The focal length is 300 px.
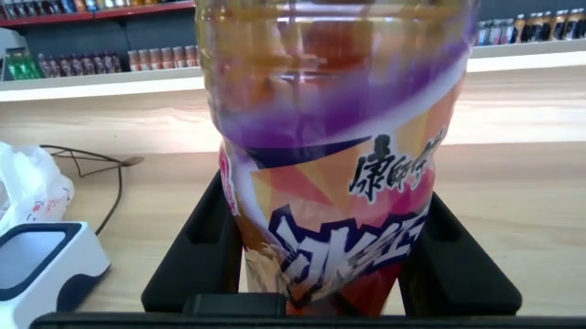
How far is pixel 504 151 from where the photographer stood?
52.6 centimetres

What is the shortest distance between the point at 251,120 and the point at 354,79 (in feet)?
0.071

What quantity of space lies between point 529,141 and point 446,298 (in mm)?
618

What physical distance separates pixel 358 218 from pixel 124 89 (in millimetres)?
535

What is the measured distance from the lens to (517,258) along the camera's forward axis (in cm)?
32.4

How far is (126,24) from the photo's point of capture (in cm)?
189.8

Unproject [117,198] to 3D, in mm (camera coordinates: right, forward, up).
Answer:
(-286, 489, -60)

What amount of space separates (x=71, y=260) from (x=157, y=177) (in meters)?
0.271

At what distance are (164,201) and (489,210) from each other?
47.3 cm

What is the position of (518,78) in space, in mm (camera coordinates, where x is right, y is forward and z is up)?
(368, 485, 137)

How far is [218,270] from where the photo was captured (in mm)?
71

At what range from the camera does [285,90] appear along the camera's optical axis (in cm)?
5.5

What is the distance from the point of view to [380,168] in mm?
63

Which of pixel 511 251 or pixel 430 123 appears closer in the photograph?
pixel 430 123

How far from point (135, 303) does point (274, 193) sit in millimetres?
321

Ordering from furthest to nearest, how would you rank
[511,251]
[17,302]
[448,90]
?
[511,251], [17,302], [448,90]

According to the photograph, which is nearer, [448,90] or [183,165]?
[448,90]

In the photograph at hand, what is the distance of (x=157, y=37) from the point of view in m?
1.926

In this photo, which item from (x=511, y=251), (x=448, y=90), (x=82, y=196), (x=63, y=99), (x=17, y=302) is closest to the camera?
(x=448, y=90)

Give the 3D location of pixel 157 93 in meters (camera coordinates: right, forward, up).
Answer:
(-0.270, 0.599, 0.137)

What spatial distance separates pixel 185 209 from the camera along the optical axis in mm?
457

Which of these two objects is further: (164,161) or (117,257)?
(164,161)

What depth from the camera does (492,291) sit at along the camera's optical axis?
66mm
